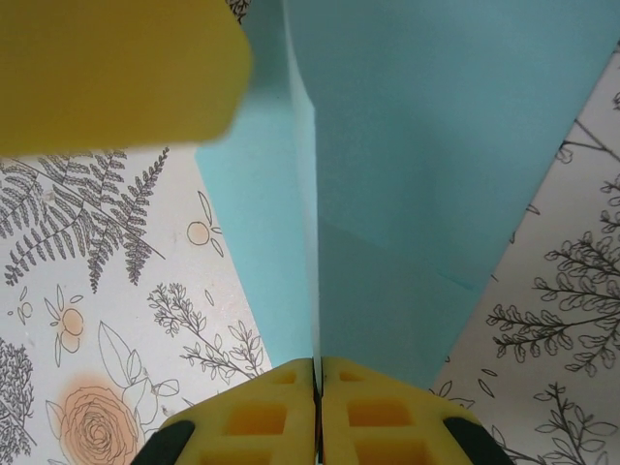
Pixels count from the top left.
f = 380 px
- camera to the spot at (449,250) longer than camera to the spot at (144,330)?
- no
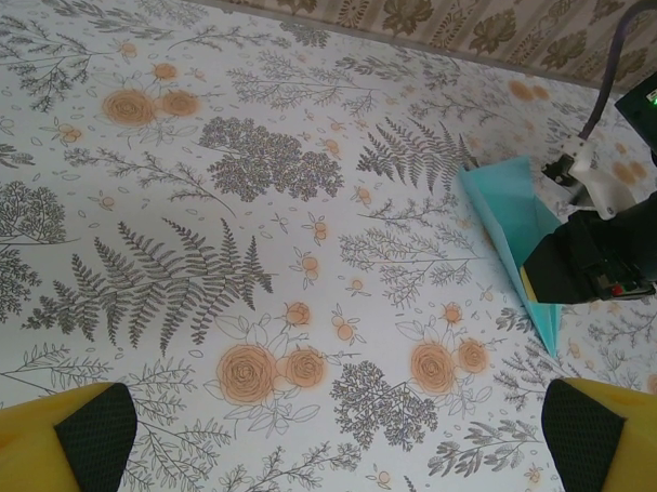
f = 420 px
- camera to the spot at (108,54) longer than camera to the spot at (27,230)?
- yes
